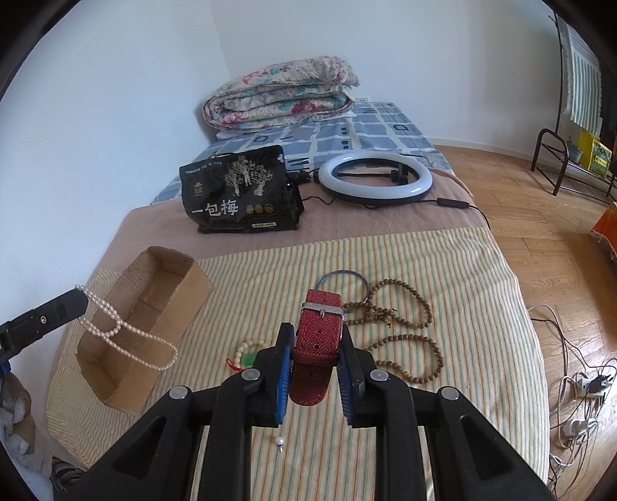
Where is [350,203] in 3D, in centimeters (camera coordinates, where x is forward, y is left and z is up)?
(44.8, -7.9, 12.5)

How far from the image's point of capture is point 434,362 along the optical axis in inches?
9.03

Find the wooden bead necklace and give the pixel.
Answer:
(415, 338)

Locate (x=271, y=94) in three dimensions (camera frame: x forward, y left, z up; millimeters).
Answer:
(870, 178, 795)

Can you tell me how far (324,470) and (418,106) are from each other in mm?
1754

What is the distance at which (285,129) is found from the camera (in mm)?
929

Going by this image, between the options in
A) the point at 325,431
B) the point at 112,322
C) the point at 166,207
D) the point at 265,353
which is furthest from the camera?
the point at 166,207

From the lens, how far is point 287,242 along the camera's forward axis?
1.334 feet

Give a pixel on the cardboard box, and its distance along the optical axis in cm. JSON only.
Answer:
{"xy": [146, 308], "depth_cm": 34.9}

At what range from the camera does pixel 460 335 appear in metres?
0.242

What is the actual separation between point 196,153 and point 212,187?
790mm

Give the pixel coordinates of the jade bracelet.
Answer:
[248, 353]

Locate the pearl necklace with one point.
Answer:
(127,331)

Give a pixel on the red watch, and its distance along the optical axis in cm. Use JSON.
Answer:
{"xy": [317, 339], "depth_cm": 10.0}

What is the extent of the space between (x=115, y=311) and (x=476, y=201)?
1.331 meters

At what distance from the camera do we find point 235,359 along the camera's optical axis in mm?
271

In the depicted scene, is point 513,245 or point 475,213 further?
point 513,245

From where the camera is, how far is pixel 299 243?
398 mm

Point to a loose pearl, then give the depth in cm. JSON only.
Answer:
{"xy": [280, 441], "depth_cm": 20.1}

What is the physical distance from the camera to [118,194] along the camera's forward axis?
571 mm

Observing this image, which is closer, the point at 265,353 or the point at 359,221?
the point at 265,353

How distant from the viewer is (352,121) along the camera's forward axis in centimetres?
88.5

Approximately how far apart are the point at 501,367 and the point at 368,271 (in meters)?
0.229
